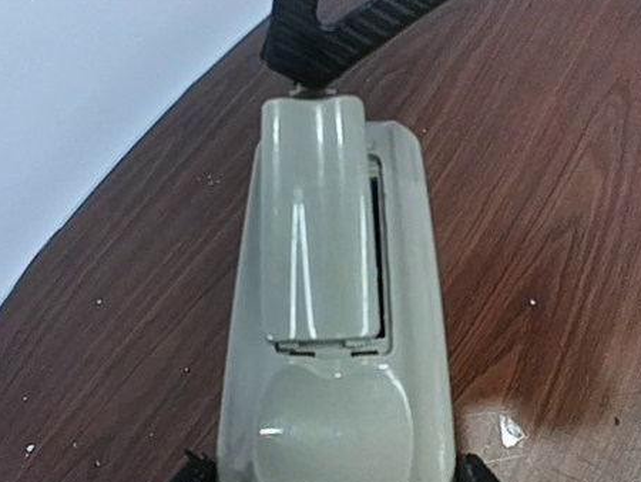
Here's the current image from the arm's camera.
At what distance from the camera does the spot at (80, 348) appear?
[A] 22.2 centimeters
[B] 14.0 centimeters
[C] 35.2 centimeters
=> C
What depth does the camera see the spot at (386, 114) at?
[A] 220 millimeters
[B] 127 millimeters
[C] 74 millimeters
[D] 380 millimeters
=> D
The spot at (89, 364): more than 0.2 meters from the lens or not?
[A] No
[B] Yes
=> B
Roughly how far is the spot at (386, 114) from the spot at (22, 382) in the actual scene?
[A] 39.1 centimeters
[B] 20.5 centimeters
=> A
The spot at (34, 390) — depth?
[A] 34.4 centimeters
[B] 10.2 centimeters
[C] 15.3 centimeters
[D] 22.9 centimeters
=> A
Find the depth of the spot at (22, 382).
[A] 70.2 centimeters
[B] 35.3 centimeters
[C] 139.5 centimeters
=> B
